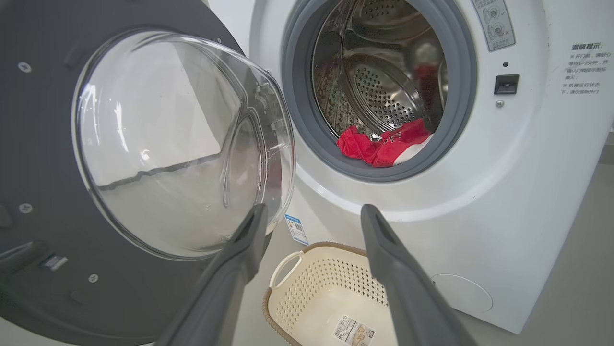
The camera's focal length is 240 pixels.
- Can you tell how far point (330, 205) is from the camera (mm)?
- 511 mm
- Which object has the greater depth, point (497, 300) or point (410, 89)?
- Point (410, 89)
- In three-dimensional space, how far apart are point (330, 205) and point (299, 45) (mm)?
- 316 mm
- Depth ordering question: point (460, 140) in front of point (345, 313) relative to the camera?
- Yep
- Distance from camera: which is greater, point (299, 45) or point (302, 148)?
- Point (302, 148)
